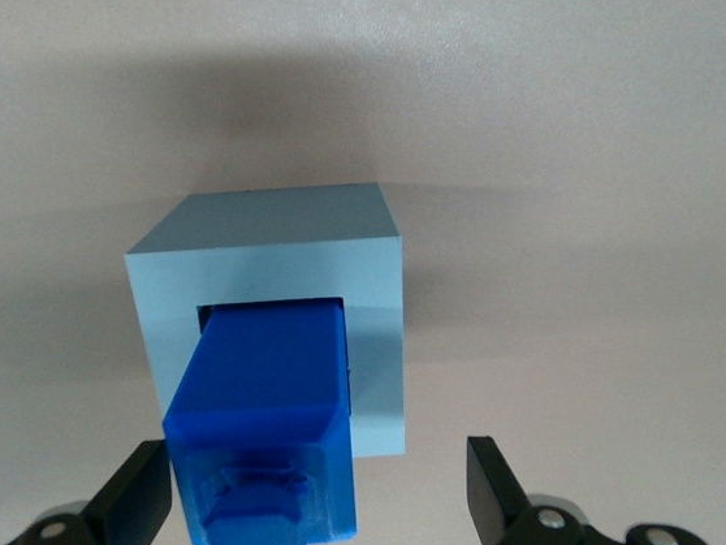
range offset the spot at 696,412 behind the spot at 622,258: 0.042 m
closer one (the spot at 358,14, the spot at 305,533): the spot at 305,533
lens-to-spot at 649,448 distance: 0.310 m
